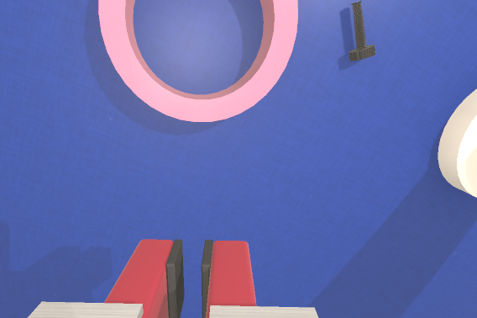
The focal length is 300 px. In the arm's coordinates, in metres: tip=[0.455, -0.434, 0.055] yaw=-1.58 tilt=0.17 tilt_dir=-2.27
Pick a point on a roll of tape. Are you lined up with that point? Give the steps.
Roll of tape: at (203, 105)
Where the gripper would land: (190, 155)
Error right in the image ~ 0.009 m
Error up in the image ~ 0.037 m
Image right, in the arm's axes = (cos(yaw), sin(yaw)) = (cos(-1.58), sin(-1.58)) = (-0.009, -1.000)
Image up, in the arm's axes = (-sin(yaw), cos(yaw)) = (1.000, -0.009)
Move = error right * image right + error up * image up = 0.009 * (-0.009, -1.000) + 0.037 * (1.000, -0.009) = (0.037, -0.009) m
Target = tip + move = (0.455, -0.434) + (0.037, -0.009) = (0.492, -0.443) m
Distance to move = sqrt(0.037**2 + (-0.009)**2) = 0.038 m
Lined up (within 0.02 m)? 0.038 >= 0.02, so no
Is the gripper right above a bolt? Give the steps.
Bolt: at (359, 36)
Where the gripper would land: (190, 155)
Error right in the image ~ 0.102 m
Error up in the image ~ 0.073 m
Image right, in the arm's axes = (cos(yaw), sin(yaw)) = (cos(-1.58), sin(-1.58)) = (-0.009, -1.000)
Image up, in the arm's axes = (-sin(yaw), cos(yaw)) = (1.000, -0.009)
Move = error right * image right + error up * image up = 0.102 * (-0.009, -1.000) + 0.073 * (1.000, -0.009) = (0.072, -0.103) m
Target = tip + move = (0.455, -0.434) + (0.072, -0.103) = (0.527, -0.537) m
Distance to move = sqrt(0.072**2 + (-0.103)**2) = 0.126 m
Lined up (within 0.02 m)? 0.126 >= 0.02, so no
